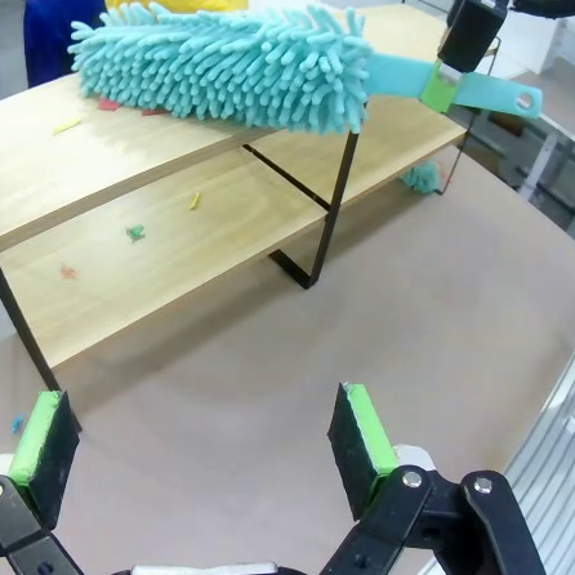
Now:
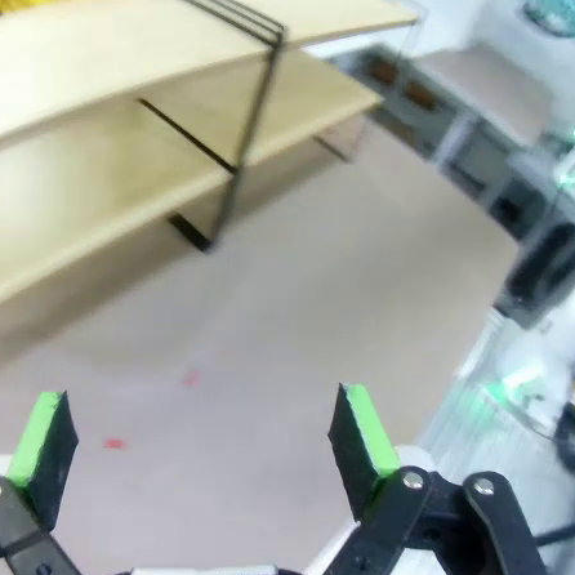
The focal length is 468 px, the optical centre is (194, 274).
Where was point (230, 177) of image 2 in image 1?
[325, 214]
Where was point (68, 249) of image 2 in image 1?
[177, 286]
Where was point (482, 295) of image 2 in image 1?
[571, 327]
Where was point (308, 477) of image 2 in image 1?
hidden
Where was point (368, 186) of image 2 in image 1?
[460, 218]
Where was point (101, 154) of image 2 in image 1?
[205, 194]
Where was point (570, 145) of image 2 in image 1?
out of view
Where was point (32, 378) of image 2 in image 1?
[137, 407]
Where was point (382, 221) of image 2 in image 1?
[475, 253]
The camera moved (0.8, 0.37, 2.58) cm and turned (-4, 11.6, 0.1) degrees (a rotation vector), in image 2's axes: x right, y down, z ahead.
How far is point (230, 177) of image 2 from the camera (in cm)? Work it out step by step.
Same point in image 1: (325, 214)
Lens distortion: small
Without the rotation = (325, 214) rotated by (4, -11.6, -0.1) degrees = (228, 183)
Shift in y = 183 - 177 = 6 px, too small to triangulate
Depth by eye ≈ 58.1 cm
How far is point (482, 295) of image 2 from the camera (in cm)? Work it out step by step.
Same point in image 1: (571, 327)
Lens distortion: too large to triangulate
Depth by eye ≈ 76.0 cm
